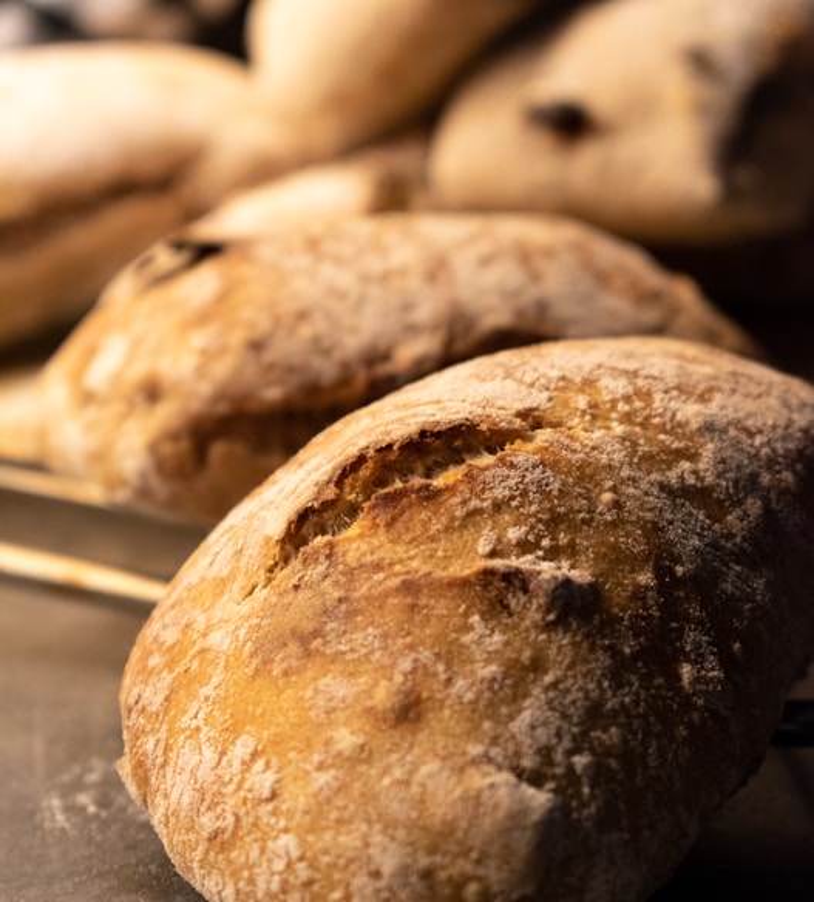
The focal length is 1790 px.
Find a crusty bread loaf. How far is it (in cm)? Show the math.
Pixel: (320, 337)
Edge pixels: (48, 411), (685, 281)
Span in pixels = √((685 − 48)² + (411 − 281)²) = 650 px
Real span ≈ 21.0 cm
Depth = focal length × real span ÷ span in pixels = 1790 × 21.0 ÷ 650 = 57.8 cm
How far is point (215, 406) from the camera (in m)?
0.565
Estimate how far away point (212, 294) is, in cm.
58.1
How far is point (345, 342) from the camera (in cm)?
56.2
